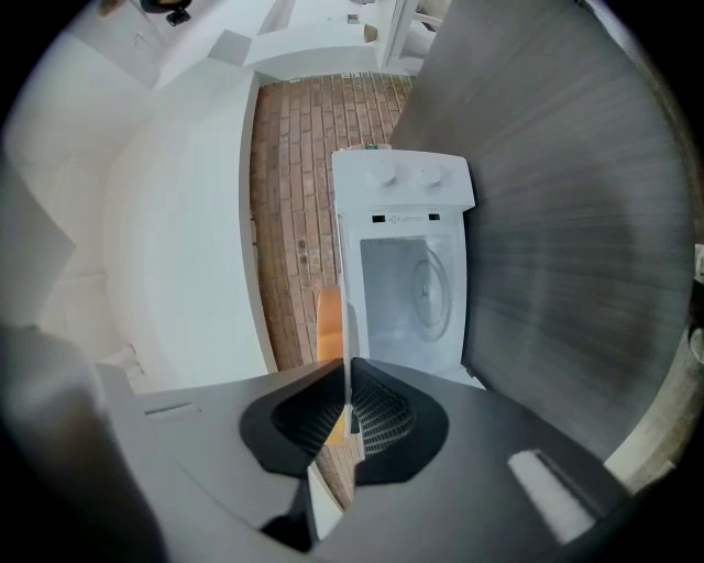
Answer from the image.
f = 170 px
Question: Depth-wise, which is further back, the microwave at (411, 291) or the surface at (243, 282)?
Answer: The surface at (243, 282).

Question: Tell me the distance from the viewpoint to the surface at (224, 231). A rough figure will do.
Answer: 23 inches.

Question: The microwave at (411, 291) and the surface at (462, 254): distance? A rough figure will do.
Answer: 9 inches.

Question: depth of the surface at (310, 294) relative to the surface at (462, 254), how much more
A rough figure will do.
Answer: 19 inches.

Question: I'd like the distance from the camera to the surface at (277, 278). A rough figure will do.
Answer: 30 inches.

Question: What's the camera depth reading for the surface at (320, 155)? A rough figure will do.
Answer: 27 inches.

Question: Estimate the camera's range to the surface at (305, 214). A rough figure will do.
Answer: 29 inches.

